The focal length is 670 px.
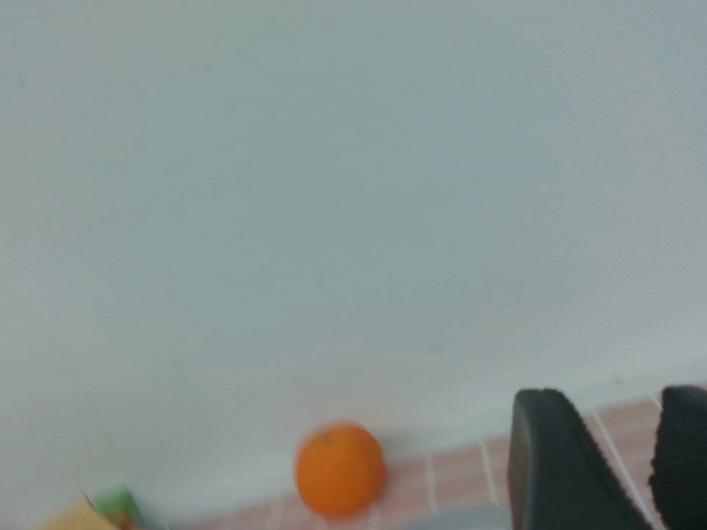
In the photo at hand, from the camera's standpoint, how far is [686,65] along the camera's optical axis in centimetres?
50.7

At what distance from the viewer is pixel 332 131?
0.537m

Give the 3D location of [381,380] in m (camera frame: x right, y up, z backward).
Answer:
(0.025, -0.106, -0.606)

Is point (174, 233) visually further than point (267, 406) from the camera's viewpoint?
No

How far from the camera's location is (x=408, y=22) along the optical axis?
50.5 cm

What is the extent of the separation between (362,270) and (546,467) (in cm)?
49.2

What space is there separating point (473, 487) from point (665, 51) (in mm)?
363

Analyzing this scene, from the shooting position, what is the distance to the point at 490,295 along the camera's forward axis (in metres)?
0.575

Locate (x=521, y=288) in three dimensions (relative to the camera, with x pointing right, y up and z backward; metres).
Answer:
(0.143, -0.020, -0.571)

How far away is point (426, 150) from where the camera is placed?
54.0cm

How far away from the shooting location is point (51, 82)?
539mm

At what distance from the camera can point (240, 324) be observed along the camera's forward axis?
599 mm

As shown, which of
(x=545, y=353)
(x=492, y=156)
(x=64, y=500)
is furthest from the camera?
(x=64, y=500)

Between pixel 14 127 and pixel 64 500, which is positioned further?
pixel 64 500

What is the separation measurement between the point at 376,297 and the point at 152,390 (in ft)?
0.762

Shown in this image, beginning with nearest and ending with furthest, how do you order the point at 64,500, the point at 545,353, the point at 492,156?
the point at 492,156, the point at 545,353, the point at 64,500

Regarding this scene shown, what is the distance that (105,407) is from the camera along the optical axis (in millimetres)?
635

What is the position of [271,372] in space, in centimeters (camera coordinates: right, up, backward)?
(-7.6, -9.9, -61.1)

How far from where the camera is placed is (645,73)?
1.674 ft

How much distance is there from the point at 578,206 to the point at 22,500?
608 millimetres

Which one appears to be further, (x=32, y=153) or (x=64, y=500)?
(x=64, y=500)

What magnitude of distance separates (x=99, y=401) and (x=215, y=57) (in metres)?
0.340

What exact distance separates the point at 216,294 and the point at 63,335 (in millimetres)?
153
